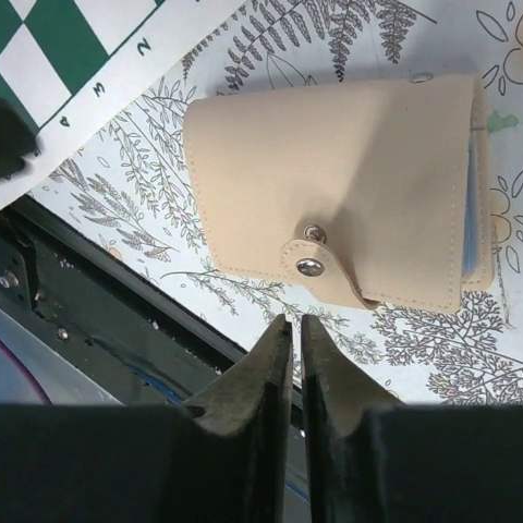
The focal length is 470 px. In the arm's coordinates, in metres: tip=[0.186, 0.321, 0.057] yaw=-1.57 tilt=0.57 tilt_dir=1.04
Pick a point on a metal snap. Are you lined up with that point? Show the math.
Metal snap: pixel (312, 267)
Spot straight below the gripper: (334, 279)
Offset right in the picture ≈ -0.009 m
Offset up in the picture ≈ 0.004 m
Picture right, in the arm's axes = (cos(yaw), sin(yaw)) = (cos(-1.57), sin(-1.57)) = (0.001, -1.000)
Picture up, in the arm's axes = (-sin(yaw), cos(yaw)) = (1.000, 0.001)
Move = offset right * picture right + offset up * picture up = -0.009 * (0.001, -1.000) + 0.004 * (1.000, 0.001) = (0.004, 0.009) m
New position = tip + move = (0.186, 0.321) + (0.004, 0.009) = (0.190, 0.330) m
Length of the move = sqrt(0.004^2 + 0.009^2) = 0.010 m
Lined up (within 0.02 m)? 0.010 < 0.02, so yes
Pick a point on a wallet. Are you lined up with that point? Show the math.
Wallet: pixel (337, 169)
Spot straight below the gripper: (334, 279)
Offset right in the picture ≈ -0.005 m
Offset up in the picture ≈ 0.038 m
Picture right, in the arm's axes = (cos(yaw), sin(yaw)) = (cos(-1.57), sin(-1.57)) = (0.001, -1.000)
Picture up, in the arm's axes = (-sin(yaw), cos(yaw)) = (1.000, 0.001)
Move = offset right * picture right + offset up * picture up = -0.005 * (0.001, -1.000) + 0.038 * (1.000, 0.001) = (0.038, 0.005) m
New position = tip + move = (0.186, 0.321) + (0.038, 0.005) = (0.224, 0.326) m
Length of the move = sqrt(0.038^2 + 0.005^2) = 0.038 m
Lined up (within 0.02 m)? 0.038 >= 0.02, so no
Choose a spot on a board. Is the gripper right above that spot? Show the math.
Board: pixel (68, 57)
Spot straight below the gripper: (334, 279)
Offset right in the picture ≈ -0.144 m
Offset up in the picture ≈ 0.060 m
Picture right, in the arm's axes = (cos(yaw), sin(yaw)) = (cos(-1.57), sin(-1.57)) = (0.001, -1.000)
Picture up, in the arm's axes = (-sin(yaw), cos(yaw)) = (1.000, 0.001)
Move = offset right * picture right + offset up * picture up = -0.144 * (0.001, -1.000) + 0.060 * (1.000, 0.001) = (0.060, 0.144) m
New position = tip + move = (0.186, 0.321) + (0.060, 0.144) = (0.246, 0.465) m
Length of the move = sqrt(0.060^2 + 0.144^2) = 0.156 m
Lined up (within 0.02 m)? 0.156 >= 0.02, so no
